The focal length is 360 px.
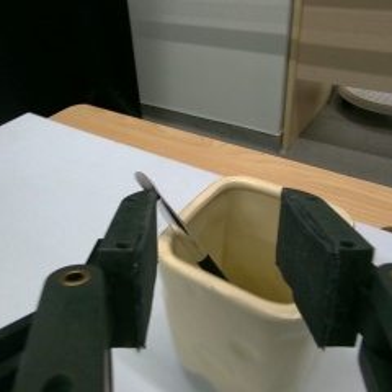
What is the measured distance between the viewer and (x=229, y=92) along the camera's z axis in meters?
1.570

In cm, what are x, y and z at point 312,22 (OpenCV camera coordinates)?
(41.2, -61.4, 125.6)

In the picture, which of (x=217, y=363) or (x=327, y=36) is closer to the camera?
(x=217, y=363)

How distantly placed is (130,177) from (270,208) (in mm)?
233

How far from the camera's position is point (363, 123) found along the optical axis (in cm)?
175.2

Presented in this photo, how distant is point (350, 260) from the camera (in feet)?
0.243

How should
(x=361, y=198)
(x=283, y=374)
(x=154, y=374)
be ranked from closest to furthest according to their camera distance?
(x=283, y=374) → (x=154, y=374) → (x=361, y=198)

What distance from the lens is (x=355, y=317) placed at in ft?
0.256

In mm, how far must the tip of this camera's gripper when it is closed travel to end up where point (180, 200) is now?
257

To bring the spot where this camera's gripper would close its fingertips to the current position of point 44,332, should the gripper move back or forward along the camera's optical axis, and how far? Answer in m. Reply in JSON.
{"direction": "back", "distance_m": 0.058}

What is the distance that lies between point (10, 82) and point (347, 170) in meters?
1.337

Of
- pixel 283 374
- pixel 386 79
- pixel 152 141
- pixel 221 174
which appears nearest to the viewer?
pixel 283 374

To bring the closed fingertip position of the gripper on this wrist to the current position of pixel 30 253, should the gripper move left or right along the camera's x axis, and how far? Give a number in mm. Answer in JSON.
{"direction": "left", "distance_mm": 158}

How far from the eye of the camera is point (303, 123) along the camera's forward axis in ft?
5.504

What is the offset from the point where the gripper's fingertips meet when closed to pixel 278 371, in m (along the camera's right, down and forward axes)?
(0.030, 0.070, 0.045)

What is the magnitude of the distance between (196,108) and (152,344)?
157.8 cm

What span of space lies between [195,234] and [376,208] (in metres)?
0.251

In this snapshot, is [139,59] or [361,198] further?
[139,59]

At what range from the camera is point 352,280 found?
0.248ft

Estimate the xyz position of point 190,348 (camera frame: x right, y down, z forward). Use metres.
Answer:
(-0.003, 0.086, 0.198)

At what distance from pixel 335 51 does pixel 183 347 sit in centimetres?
132.3

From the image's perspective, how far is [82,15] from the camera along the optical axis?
1.349m

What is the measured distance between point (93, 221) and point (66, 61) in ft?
4.181

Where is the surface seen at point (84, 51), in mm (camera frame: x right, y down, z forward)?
(-457, -590, 1434)

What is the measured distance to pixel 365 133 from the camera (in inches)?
66.02

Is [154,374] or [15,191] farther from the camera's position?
[15,191]

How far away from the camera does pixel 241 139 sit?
1.677 m
